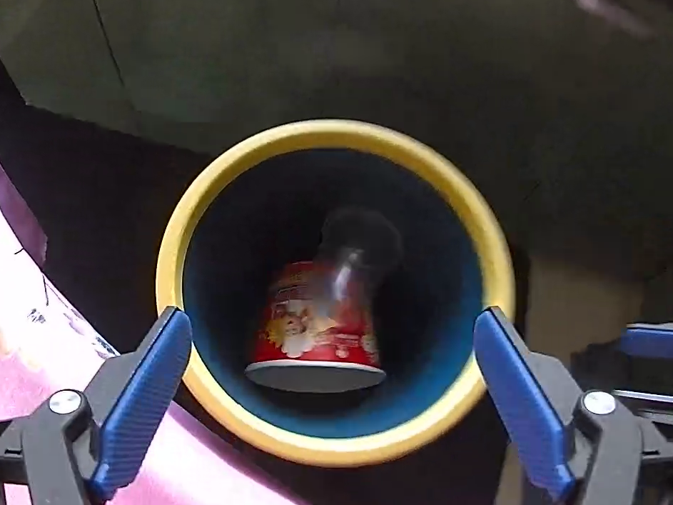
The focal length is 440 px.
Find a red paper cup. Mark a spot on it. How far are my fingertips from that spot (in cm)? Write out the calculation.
Where the fingertips would meet: at (330, 316), depth ≈ 13.1 cm
Red paper cup: at (309, 347), depth ≈ 36.9 cm
Forward = object depth - fingertip depth = 36.9 - 13.1 = 23.8 cm
Right of the fingertips ≈ -1.9 cm
Down from the fingertips ≈ 9.2 cm
Distance = √(forward² + right² + down²) = √(23.8² + (-1.9)² + 9.2²) = 25.6 cm
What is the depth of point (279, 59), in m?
0.647
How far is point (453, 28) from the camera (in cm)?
51.3
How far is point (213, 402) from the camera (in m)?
0.228
